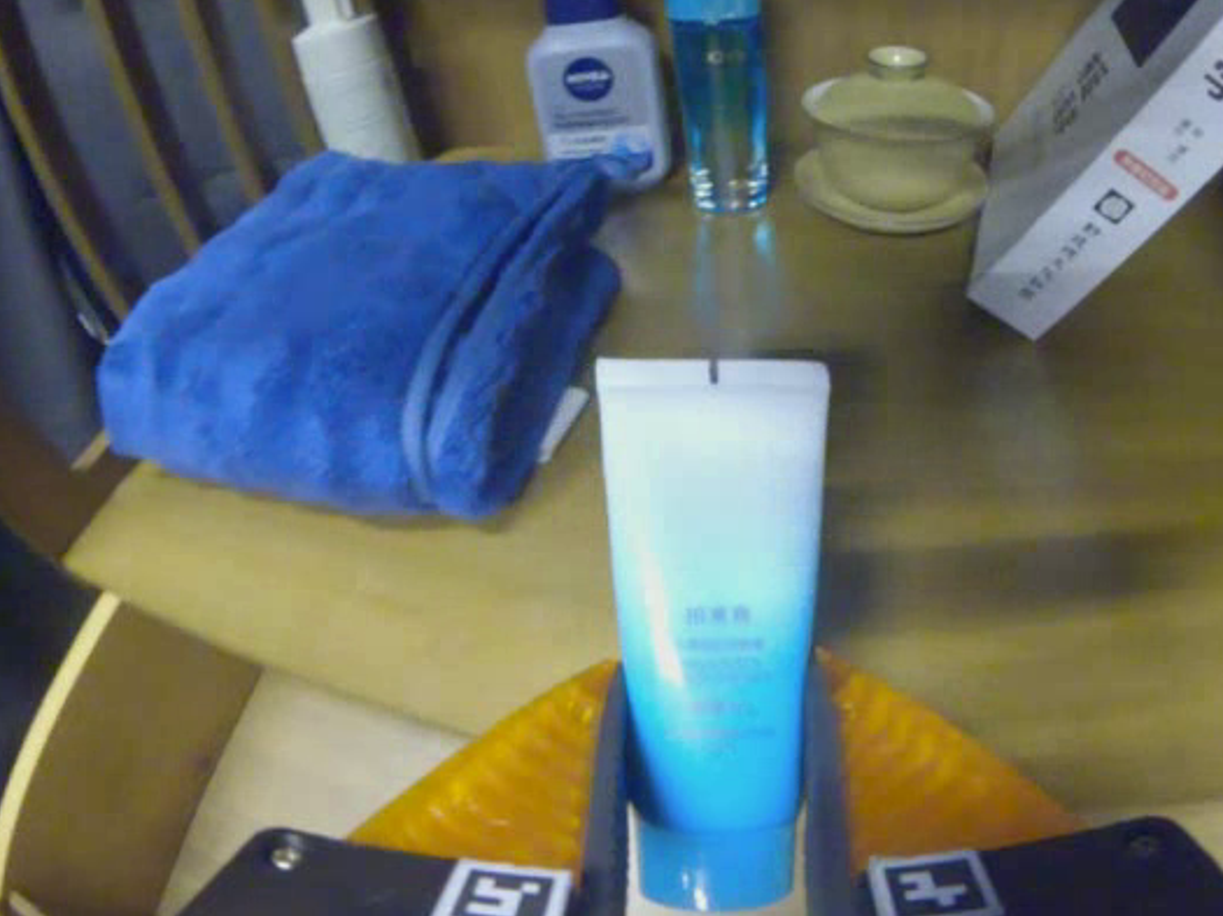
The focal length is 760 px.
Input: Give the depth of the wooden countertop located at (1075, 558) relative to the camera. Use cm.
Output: About 19.5 centimeters.
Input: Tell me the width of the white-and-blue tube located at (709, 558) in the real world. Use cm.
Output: About 3.2 centimeters.
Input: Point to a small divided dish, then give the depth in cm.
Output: There isn't a small divided dish in this view.
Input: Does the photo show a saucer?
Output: Yes.
